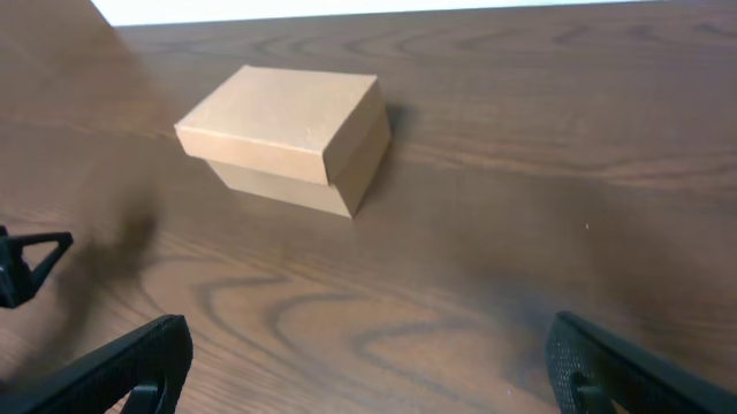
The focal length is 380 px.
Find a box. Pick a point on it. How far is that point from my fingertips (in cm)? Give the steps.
Where the fingertips would meet: pixel (364, 342), depth ≈ 9.5 cm
Box: pixel (288, 128), depth ≈ 37.7 cm
Ahead = object depth − fingertip depth = 37.7 − 9.5 = 28.2 cm
Right of the fingertips ≈ -7.7 cm
Down from the fingertips ≈ -11.3 cm
Distance = √(ahead² + right² + down²) = √(28.2² + (-7.7)² + (-11.3)²) = 31.3 cm
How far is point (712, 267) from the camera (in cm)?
32.3
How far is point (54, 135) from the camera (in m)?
0.700
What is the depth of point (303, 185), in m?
0.417
